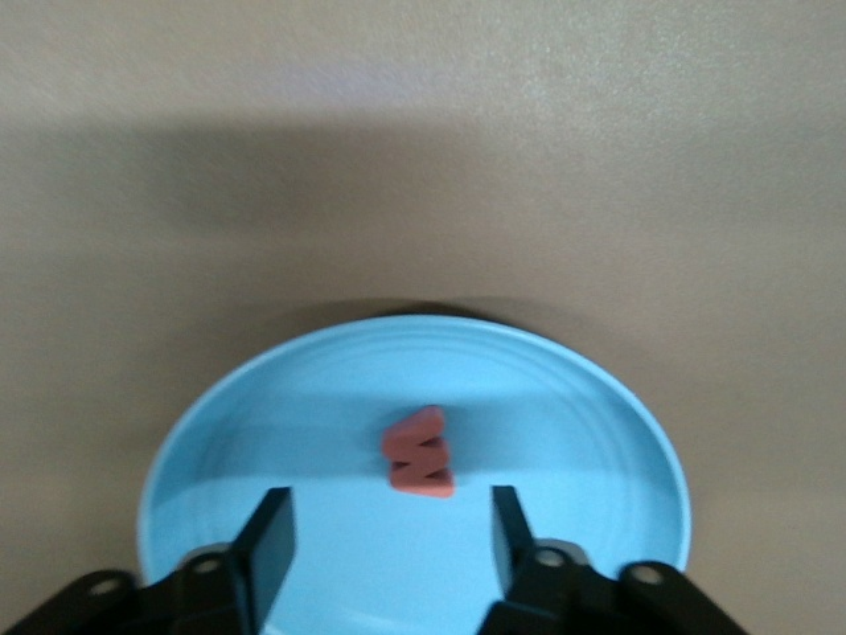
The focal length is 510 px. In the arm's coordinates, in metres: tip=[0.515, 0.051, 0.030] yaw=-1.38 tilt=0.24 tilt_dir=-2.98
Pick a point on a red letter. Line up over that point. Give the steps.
Red letter: at (419, 451)
Where the gripper would land: (395, 462)
Offset right in the image ~ 0.009 m
Offset up in the image ~ 0.004 m
Image right, in the arm's axes = (cos(yaw), sin(yaw)) = (cos(-1.38), sin(-1.38)) = (0.190, -0.982)
Image up, in the arm's axes = (-sin(yaw), cos(yaw)) = (0.982, 0.190)
Move = offset right * image right + offset up * image up = 0.009 * (0.190, -0.982) + 0.004 * (0.982, 0.190) = (0.006, -0.008) m
New position = tip + move = (0.515, 0.051) + (0.006, -0.008) = (0.521, 0.043) m
Length of the move = sqrt(0.006**2 + (-0.008)**2) = 0.010 m
Already lined up (within 0.02 m)? 0.010 < 0.02, so yes
